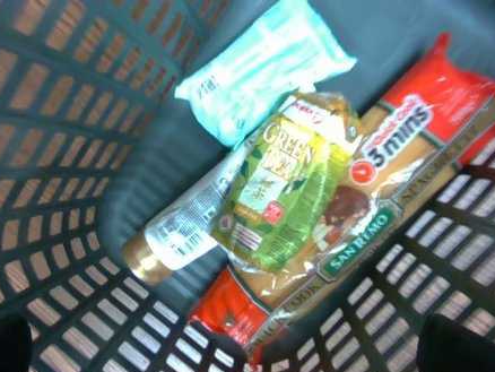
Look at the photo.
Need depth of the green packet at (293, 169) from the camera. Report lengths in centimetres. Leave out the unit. 27.5
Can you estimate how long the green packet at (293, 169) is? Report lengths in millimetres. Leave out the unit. 139
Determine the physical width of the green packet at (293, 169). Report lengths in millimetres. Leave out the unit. 69
